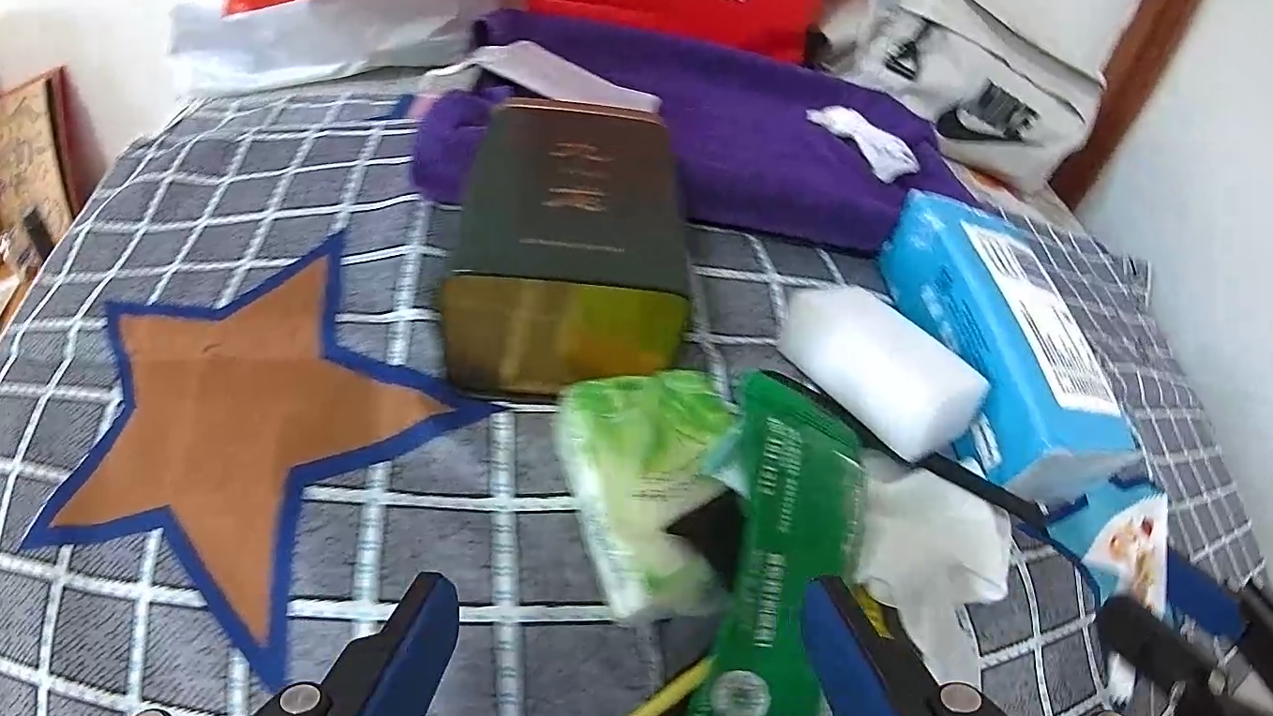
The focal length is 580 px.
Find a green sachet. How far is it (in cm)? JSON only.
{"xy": [771, 589], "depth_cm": 14.9}
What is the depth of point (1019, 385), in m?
0.20
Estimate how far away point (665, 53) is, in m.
0.37
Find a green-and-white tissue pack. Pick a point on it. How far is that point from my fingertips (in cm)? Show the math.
Where the fingertips would meet: pixel (628, 582), depth ≈ 13.1 cm
Green-and-white tissue pack: pixel (640, 476), depth ≈ 17.3 cm
Forward = object depth - fingertip depth = 17.3 - 13.1 = 4.2 cm
Right of the fingertips ≈ 0.4 cm
Down from the fingertips ≈ -2.1 cm
Distance = sqrt(forward^2 + right^2 + down^2) = sqrt(4.2^2 + 0.4^2 + (-2.1)^2) = 4.7 cm
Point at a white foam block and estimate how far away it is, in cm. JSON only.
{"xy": [884, 373], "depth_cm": 20.0}
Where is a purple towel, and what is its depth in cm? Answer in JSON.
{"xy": [734, 129], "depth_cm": 35.2}
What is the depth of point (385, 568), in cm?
16.3
